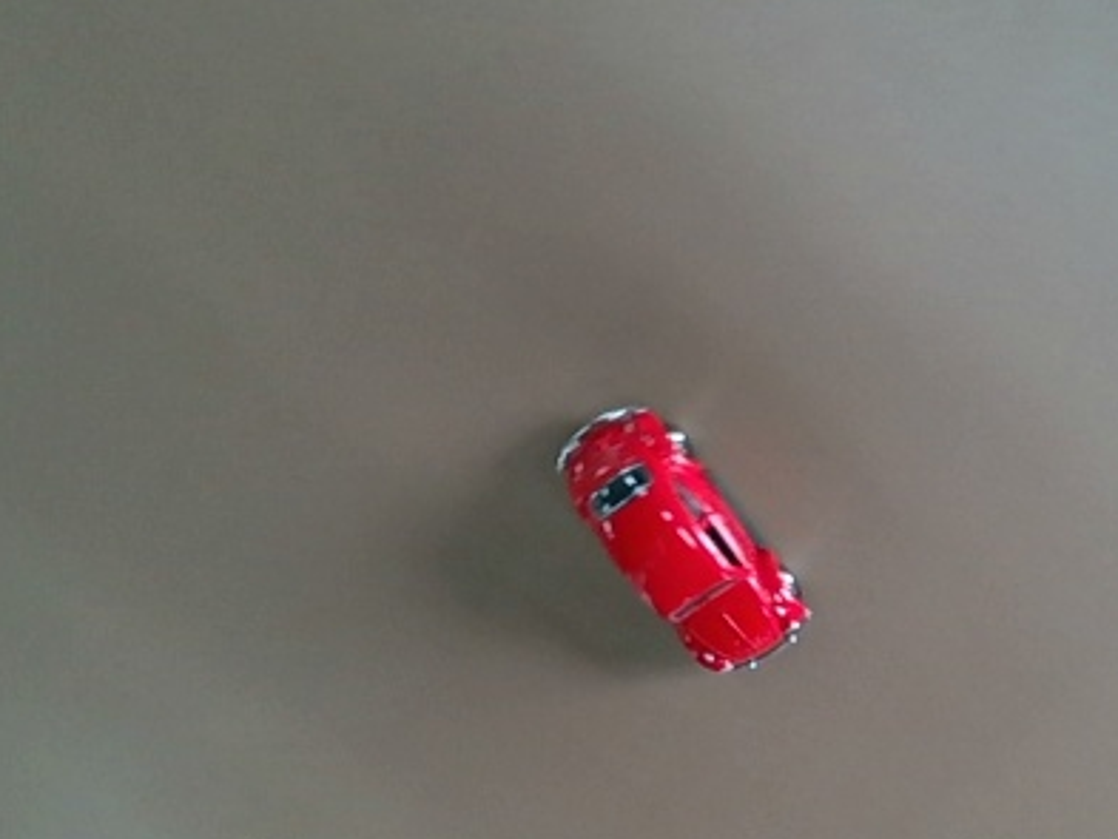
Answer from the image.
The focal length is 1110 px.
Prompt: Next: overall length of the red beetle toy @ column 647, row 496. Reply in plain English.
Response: Maybe 10.5 cm.

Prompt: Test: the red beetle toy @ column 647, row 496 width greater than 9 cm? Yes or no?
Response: no

